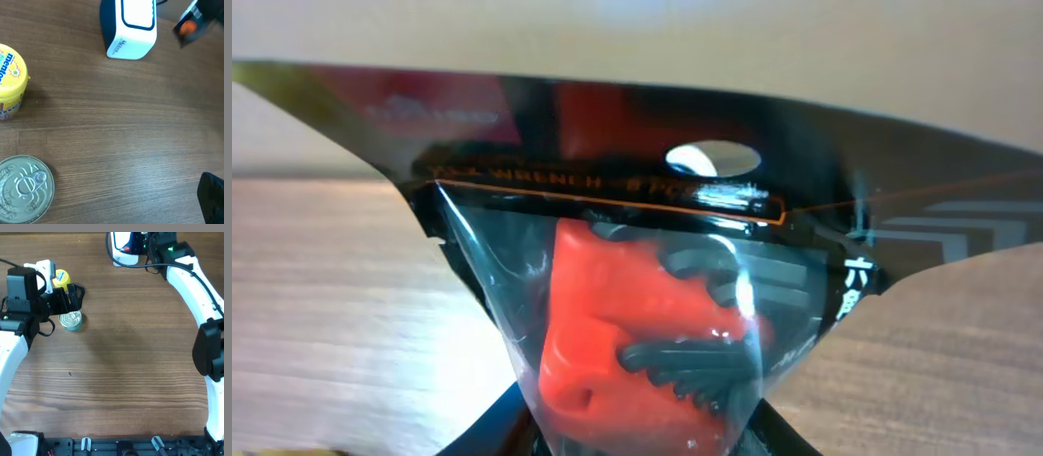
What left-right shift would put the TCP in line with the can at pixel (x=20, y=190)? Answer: left by 85 mm
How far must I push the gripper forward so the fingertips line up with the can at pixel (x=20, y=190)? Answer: 91 mm
